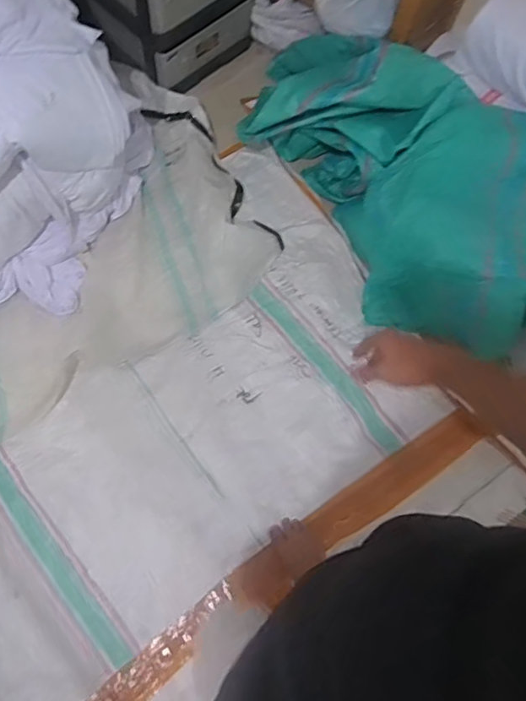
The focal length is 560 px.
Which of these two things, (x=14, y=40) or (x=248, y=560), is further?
(x=248, y=560)

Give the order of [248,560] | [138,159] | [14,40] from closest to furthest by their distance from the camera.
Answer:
[14,40]
[248,560]
[138,159]

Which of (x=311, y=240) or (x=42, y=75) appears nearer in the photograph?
(x=42, y=75)

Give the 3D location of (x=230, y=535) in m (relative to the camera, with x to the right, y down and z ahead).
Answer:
(-0.083, 0.436, 1.378)

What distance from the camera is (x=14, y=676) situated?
4.111 ft

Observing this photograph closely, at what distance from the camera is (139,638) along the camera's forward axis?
4.283 ft

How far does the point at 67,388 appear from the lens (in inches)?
56.87

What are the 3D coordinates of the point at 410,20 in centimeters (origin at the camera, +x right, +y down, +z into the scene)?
(39.6, -89.1, 146.1)

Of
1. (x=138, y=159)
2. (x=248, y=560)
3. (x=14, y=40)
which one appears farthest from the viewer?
(x=138, y=159)

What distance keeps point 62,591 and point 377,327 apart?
1.01m

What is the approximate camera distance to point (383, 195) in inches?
55.26

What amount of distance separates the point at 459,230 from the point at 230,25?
0.98 meters

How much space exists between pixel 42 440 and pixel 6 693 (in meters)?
0.54

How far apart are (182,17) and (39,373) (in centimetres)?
107.6

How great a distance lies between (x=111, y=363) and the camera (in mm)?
1470

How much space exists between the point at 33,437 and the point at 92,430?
154mm

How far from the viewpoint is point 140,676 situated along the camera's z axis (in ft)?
4.21

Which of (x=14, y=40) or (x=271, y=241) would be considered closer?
(x=14, y=40)

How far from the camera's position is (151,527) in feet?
4.51

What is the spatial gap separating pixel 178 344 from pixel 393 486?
0.64m

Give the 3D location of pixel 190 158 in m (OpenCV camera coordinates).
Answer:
(-0.223, -0.586, 1.625)

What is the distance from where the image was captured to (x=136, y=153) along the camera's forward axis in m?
1.52

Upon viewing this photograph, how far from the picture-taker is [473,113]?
134.3cm
